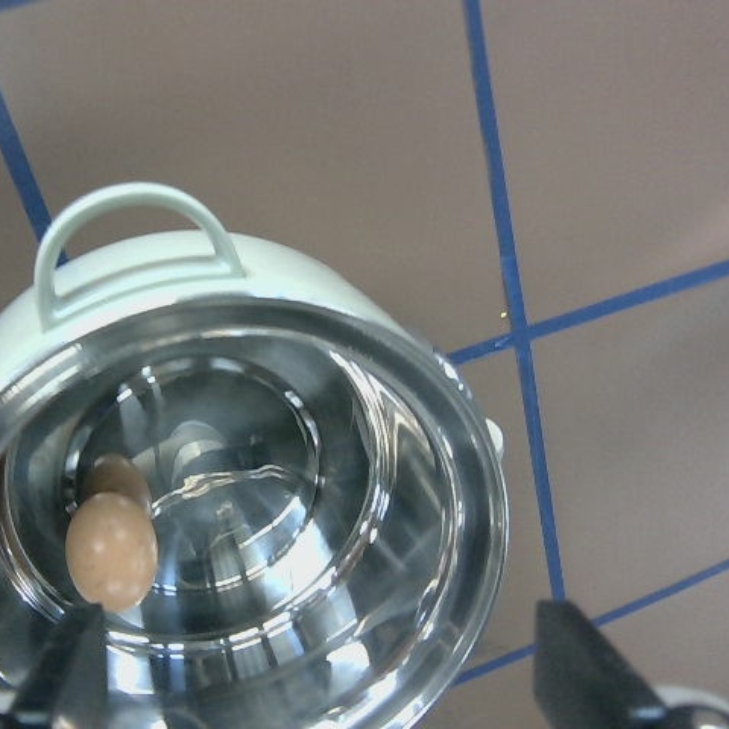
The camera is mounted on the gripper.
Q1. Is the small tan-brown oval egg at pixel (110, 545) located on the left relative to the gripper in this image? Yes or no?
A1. yes

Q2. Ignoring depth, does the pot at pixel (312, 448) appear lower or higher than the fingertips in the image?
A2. In the image, the pot at pixel (312, 448) appears higher than the fingertips.

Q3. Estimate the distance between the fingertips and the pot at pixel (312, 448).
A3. Around 20.3 centimeters to the pot at pixel (312, 448).

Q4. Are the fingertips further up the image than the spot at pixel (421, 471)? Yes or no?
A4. No.

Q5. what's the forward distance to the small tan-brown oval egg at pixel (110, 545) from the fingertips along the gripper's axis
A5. 14.5 centimeters in the pointing direction.

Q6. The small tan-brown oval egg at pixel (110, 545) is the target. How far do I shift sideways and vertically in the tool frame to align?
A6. You'd move 7.9 centimeters to the left and 3.7 centimeters down.

